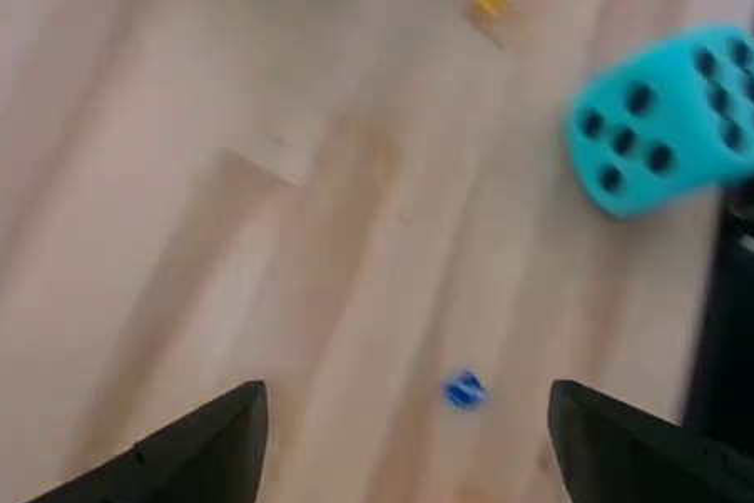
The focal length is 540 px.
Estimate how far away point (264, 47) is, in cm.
26.5
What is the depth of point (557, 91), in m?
0.333
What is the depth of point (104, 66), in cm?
23.6
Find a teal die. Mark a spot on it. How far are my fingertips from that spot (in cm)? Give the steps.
Where the fingertips would meet: pixel (414, 400), depth ≈ 11.0 cm
Teal die: pixel (677, 119), depth ≈ 26.7 cm
Forward = object depth - fingertip depth = 26.7 - 11.0 = 15.7 cm
Right of the fingertips ≈ 14.6 cm
Down from the fingertips ≈ -11.2 cm
Distance = √(forward² + right² + down²) = √(15.7² + 14.6² + (-11.2)²) = 24.2 cm
